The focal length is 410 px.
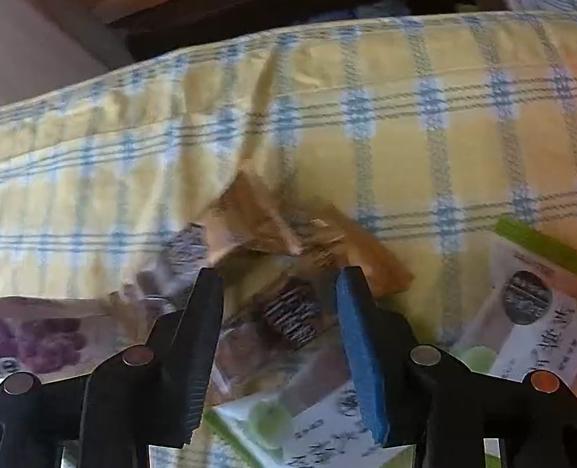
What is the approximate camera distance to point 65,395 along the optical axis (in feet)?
0.239

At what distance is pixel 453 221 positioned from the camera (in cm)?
13.8

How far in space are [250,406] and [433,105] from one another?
0.426 ft

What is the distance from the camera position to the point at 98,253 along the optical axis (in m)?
0.184

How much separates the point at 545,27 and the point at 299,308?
15.6 cm

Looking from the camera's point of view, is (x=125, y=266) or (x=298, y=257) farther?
(x=125, y=266)

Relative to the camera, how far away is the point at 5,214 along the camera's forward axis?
0.713 feet

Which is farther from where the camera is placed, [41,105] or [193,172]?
[41,105]

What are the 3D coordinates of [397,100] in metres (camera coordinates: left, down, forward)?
(-0.043, -0.052, 0.150)

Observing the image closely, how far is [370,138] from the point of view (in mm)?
151

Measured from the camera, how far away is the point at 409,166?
0.479 feet

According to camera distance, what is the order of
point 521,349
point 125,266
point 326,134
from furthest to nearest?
1. point 125,266
2. point 326,134
3. point 521,349

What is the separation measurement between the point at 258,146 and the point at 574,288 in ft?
0.435

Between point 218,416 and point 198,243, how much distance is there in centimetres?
6.5

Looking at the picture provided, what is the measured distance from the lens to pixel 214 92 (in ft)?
0.575

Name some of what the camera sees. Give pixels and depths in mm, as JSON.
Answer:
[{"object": "yellow checked tablecloth", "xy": [420, 107], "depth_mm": 147}, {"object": "brown snack packet", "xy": [288, 319], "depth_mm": 130}]

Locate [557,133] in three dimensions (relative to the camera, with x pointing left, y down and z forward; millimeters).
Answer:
(-105, -35, 129)

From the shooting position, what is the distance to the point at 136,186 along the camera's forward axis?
0.182 metres
